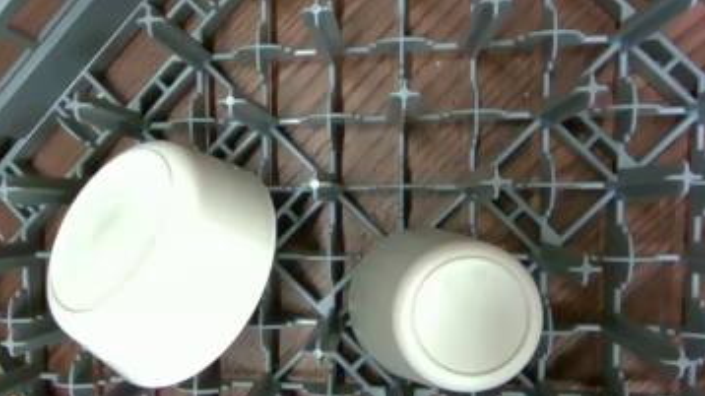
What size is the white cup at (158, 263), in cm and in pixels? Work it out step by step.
True span: about 10.0 cm
Endpoints: (109, 363), (211, 159)
Span in the image = sqrt((211 - 109)^2 + (363 - 159)^2) = 228 px
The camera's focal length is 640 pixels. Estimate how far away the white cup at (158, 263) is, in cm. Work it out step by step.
Depth = focal length * true span / span in the image = 640 * 10.0 / 228 = 28.1 cm
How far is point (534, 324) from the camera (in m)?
0.245
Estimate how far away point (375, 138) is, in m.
0.359
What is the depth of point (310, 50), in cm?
35.5
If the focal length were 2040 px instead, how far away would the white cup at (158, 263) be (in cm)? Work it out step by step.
Depth = focal length * true span / span in the image = 2040 * 10.0 / 228 = 89.5 cm
